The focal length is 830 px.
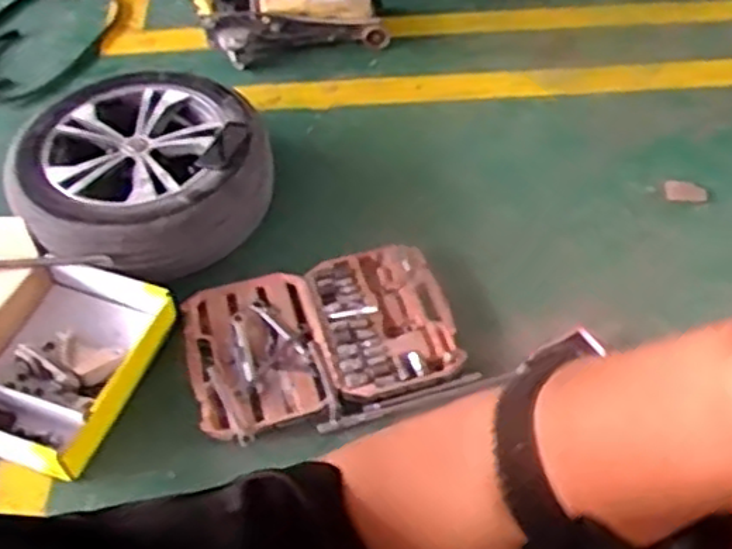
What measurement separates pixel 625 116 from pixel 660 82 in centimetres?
36.7

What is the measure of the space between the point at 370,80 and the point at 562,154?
55.3cm

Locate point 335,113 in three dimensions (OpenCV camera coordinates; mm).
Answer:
(-79, -422, 2177)

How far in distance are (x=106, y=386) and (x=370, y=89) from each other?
104.1 cm

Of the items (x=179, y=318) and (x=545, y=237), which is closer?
(x=179, y=318)

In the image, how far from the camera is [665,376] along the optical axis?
25.0 centimetres

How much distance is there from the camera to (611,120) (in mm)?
2069

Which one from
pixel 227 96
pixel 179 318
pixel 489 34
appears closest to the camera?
pixel 179 318

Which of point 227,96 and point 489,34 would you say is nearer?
point 227,96

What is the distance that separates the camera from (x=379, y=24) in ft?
7.583

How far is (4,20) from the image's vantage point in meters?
2.231

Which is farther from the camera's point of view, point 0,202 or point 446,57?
point 446,57

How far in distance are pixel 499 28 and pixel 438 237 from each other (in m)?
0.825

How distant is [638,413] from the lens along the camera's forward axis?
252mm

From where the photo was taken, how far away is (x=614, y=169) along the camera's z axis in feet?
6.743

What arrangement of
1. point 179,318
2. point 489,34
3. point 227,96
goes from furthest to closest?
point 489,34, point 227,96, point 179,318

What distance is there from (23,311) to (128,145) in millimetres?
420

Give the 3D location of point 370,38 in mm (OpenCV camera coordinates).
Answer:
(14, -655, 2305)

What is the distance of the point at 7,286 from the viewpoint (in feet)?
5.872

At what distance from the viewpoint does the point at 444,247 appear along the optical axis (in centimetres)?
206.7

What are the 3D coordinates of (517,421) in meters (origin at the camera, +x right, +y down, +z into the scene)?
(0.053, 0.051, 0.288)

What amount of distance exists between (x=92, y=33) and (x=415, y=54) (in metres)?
0.934

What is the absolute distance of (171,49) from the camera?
2201 millimetres
